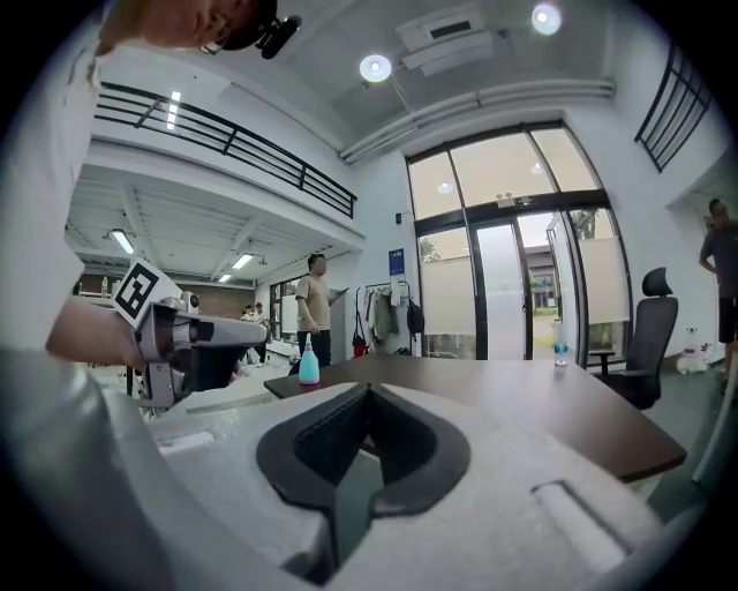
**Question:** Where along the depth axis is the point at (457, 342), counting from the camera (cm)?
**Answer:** 262.2cm

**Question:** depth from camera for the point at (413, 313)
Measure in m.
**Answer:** 2.397m

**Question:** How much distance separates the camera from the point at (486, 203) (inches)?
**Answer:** 91.4in

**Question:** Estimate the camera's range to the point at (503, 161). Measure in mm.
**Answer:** 2145mm

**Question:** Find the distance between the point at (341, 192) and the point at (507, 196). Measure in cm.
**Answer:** 308.1cm

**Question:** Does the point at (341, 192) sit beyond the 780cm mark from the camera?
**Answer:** No

